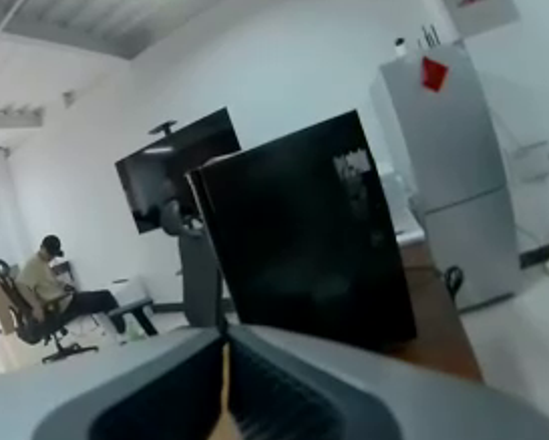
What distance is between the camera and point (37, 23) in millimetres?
1585

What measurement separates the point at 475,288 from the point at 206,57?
2.61 m

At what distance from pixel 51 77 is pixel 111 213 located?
1625 millimetres

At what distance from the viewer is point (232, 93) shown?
232.3 centimetres

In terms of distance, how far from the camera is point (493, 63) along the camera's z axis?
5.204 ft

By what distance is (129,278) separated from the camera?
10.187ft

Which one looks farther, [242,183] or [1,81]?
[1,81]

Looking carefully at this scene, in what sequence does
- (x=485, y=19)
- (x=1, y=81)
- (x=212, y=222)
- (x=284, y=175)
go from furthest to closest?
1. (x=1, y=81)
2. (x=485, y=19)
3. (x=212, y=222)
4. (x=284, y=175)

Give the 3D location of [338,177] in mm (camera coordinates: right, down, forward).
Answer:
(118, -76, 550)

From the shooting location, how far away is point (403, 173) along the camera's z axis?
185.7 cm

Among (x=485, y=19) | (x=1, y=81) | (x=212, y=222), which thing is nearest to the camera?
(x=212, y=222)

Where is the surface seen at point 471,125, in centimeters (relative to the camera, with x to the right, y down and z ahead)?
(106.7, -47.4, 146.5)

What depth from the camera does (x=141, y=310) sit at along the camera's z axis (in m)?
1.45

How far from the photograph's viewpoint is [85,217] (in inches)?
124.37

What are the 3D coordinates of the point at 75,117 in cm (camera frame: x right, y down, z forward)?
(-230.3, -117.6, 291.3)

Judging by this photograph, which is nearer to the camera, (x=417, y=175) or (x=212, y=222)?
(x=212, y=222)

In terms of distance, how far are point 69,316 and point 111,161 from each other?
1.62 meters

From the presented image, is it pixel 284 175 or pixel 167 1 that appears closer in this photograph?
pixel 284 175

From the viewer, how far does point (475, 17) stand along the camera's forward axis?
60.49 inches

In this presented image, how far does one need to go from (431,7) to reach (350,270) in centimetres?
208.3

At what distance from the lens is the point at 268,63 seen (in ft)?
7.15

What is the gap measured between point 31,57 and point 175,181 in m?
1.82

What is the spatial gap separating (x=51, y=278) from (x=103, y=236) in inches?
37.84
